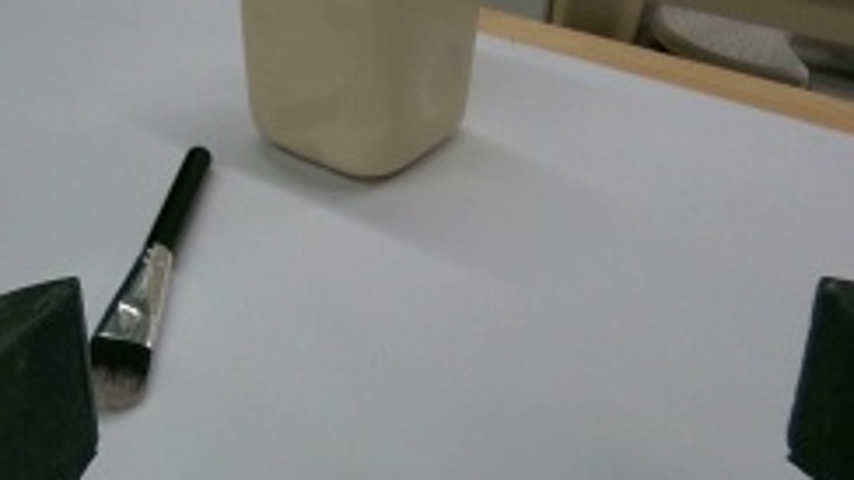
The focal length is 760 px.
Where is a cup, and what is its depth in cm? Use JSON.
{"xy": [362, 8], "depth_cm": 26.9}
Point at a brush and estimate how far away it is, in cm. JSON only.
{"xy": [152, 278], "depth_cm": 25.7}
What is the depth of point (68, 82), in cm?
39.3
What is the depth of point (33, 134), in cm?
34.8
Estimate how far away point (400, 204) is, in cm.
31.0
